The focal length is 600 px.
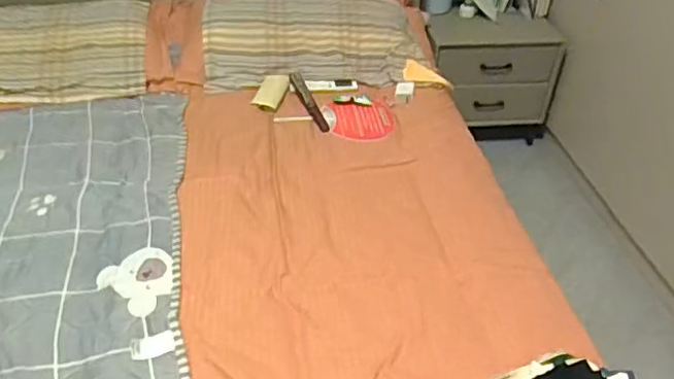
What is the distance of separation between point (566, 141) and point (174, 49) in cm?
162.4

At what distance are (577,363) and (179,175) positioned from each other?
37.18 inches

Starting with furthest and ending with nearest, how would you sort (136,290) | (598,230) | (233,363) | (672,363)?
(598,230) > (672,363) > (136,290) > (233,363)

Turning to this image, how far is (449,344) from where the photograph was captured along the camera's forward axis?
106.3cm

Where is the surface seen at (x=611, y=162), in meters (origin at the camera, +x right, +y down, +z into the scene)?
(0.983, -0.098, 2.161)

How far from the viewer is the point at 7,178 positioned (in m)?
1.409

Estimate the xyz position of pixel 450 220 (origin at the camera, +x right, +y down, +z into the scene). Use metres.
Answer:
(0.253, 0.070, 1.343)

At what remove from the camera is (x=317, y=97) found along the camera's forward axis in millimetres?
1748

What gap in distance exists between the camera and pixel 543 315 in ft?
3.663

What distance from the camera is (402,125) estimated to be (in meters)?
1.660

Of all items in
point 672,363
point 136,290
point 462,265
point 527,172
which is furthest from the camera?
point 527,172

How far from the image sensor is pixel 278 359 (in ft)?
3.347

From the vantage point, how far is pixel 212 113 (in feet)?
5.395

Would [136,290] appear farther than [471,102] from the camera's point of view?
No

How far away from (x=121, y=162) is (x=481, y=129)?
1.630m

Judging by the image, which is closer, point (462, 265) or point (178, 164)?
point (462, 265)

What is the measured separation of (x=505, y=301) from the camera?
1155 mm

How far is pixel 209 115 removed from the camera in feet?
5.371

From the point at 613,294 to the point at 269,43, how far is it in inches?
52.91

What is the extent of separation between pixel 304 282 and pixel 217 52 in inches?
36.11

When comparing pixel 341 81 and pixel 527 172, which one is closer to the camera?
pixel 341 81

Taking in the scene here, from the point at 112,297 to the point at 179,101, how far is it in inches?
28.85

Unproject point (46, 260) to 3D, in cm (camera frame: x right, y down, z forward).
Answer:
(-57.7, 14.0, 120.1)
